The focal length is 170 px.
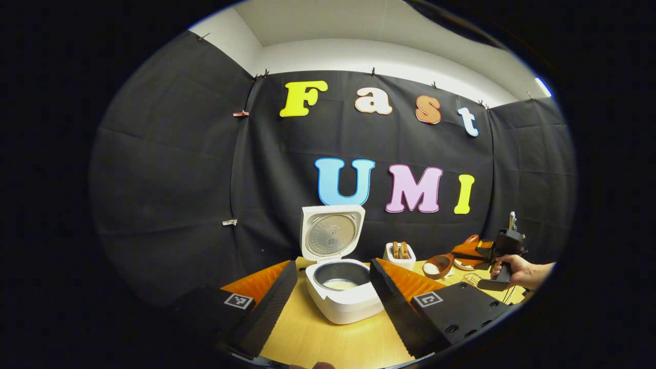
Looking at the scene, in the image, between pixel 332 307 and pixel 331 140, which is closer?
pixel 332 307

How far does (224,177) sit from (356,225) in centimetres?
74.4

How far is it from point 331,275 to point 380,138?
2.707ft

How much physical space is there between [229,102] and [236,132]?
23.2 centimetres

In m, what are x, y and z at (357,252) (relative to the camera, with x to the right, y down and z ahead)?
(0.171, 0.436, 0.890)

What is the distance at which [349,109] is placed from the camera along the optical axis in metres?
0.873

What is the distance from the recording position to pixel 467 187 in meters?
0.827

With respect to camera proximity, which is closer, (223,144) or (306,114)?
(223,144)

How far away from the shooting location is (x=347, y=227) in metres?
0.581

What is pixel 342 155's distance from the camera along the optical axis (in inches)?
34.74

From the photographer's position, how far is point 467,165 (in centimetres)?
82.3

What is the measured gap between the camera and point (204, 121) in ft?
1.891

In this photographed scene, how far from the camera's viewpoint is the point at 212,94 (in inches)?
22.43

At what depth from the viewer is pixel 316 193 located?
2.960 ft

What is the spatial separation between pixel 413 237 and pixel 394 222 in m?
0.179

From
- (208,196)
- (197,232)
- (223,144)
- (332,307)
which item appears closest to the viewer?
(332,307)

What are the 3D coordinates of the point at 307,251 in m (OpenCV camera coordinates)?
(-0.077, 0.263, 0.546)
